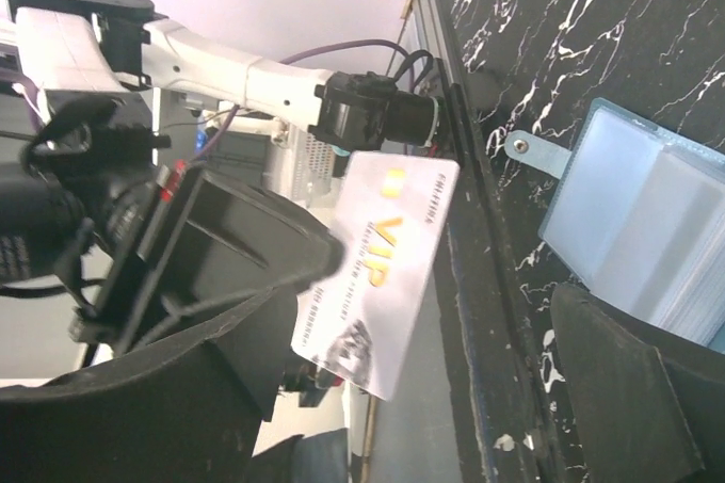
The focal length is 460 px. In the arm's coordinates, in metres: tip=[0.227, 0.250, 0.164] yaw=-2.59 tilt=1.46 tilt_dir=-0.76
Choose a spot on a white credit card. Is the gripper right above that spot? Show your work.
White credit card: pixel (357, 317)
Where the gripper would land: (716, 323)
Offset right in the picture ~ -0.030 m
Offset up in the picture ~ -0.003 m
Picture right, in the arm's axes = (cos(yaw), sin(yaw)) = (cos(-2.59), sin(-2.59)) = (-0.852, -0.524)
Picture up, in the arm's axes = (-sin(yaw), cos(yaw)) = (0.524, -0.852)
Move = offset right * picture right + offset up * picture up = -0.030 * (-0.852, -0.524) + (-0.003) * (0.524, -0.852) = (0.024, 0.018) m
New position = tip + move = (0.227, 0.250) + (0.024, 0.018) = (0.251, 0.268) m
Distance to move = sqrt(0.024**2 + 0.018**2) = 0.030 m
Lined up (within 0.02 m)? 0.030 >= 0.02, so no
